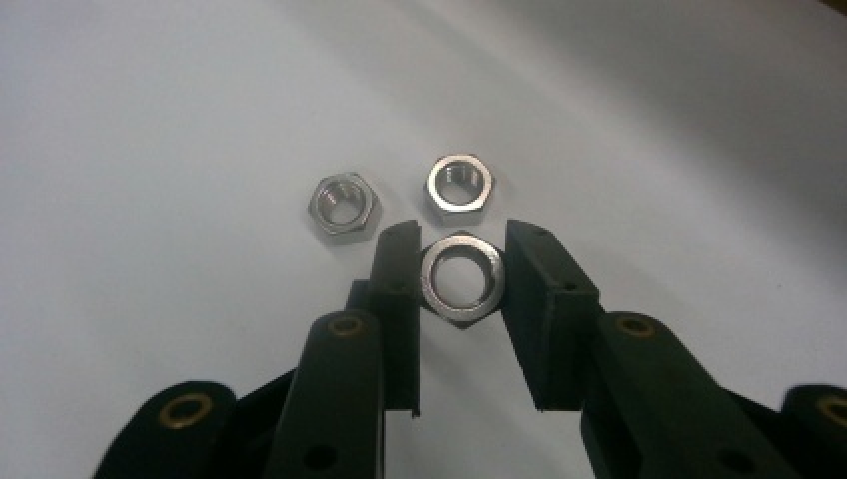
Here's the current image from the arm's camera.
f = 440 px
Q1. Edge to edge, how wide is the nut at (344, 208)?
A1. about 2.1 cm

